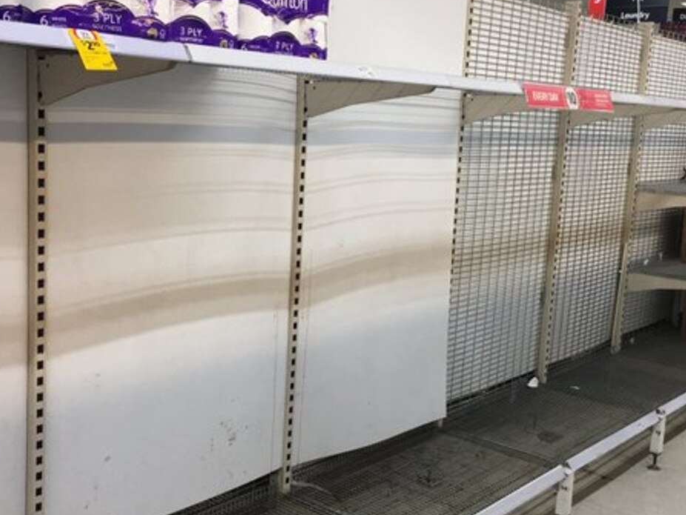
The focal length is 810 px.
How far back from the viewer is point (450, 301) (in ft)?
10.4

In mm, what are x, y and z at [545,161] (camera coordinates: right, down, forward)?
(912, -429, 3634)

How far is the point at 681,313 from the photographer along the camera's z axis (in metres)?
5.13

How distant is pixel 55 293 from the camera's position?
73.1 inches

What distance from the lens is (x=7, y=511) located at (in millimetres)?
1871

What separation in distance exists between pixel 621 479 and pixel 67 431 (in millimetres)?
2404

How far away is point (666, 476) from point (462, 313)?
1.17 meters

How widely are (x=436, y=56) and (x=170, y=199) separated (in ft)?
3.90

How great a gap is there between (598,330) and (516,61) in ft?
5.84

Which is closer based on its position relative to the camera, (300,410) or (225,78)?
(225,78)

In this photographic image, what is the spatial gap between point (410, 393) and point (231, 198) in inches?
44.4

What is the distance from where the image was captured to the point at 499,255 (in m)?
3.41

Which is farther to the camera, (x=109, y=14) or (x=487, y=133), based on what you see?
(x=487, y=133)

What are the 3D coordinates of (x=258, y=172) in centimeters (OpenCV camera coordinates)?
(-24, -24, 228)

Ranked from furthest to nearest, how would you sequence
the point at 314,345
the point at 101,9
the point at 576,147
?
1. the point at 576,147
2. the point at 314,345
3. the point at 101,9

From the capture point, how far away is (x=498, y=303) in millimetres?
3482

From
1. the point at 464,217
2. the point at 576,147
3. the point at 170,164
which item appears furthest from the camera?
the point at 576,147

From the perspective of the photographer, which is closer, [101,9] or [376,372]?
[101,9]

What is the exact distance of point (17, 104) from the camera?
1.73 metres

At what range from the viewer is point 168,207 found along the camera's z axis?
205 centimetres

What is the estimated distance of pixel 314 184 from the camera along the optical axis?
244cm

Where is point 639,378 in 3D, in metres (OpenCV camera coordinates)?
(1.49, 0.61, 4.05)

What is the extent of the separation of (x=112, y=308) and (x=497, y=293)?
1.92m
